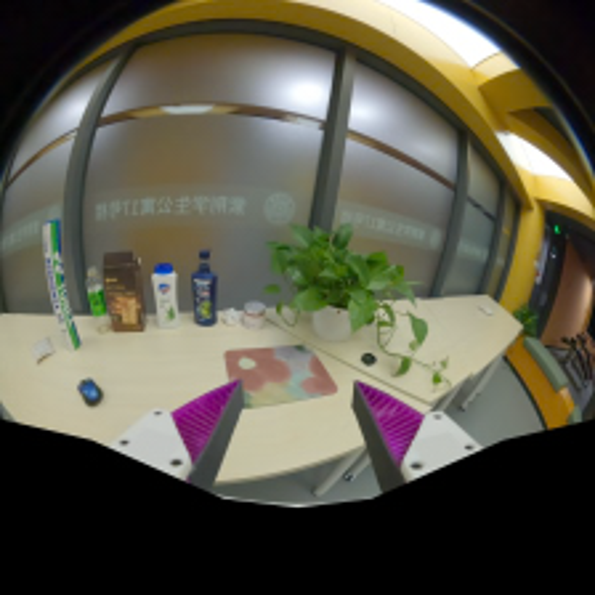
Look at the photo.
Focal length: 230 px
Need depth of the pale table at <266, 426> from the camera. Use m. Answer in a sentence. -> From the lens, the pale table at <266, 426> is about 0.419 m away.
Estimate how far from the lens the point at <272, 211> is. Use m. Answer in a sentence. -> Looking through the camera, the point at <272, 211> is about 0.820 m away.
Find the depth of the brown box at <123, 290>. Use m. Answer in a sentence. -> The camera sees the brown box at <123, 290> at a depth of 0.529 m.
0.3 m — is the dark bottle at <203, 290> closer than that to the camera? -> Nope
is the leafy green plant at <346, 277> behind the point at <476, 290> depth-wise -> Nope
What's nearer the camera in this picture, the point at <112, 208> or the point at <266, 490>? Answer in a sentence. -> Depth-wise, of the point at <112, 208> and the point at <266, 490>, the nearer is the point at <112, 208>.
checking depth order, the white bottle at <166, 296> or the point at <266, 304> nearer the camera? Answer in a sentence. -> Of the white bottle at <166, 296> and the point at <266, 304>, the one in front from the camera's view is the white bottle at <166, 296>.
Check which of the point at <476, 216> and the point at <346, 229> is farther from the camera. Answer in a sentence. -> Of the point at <476, 216> and the point at <346, 229>, the more remote from the camera is the point at <476, 216>.
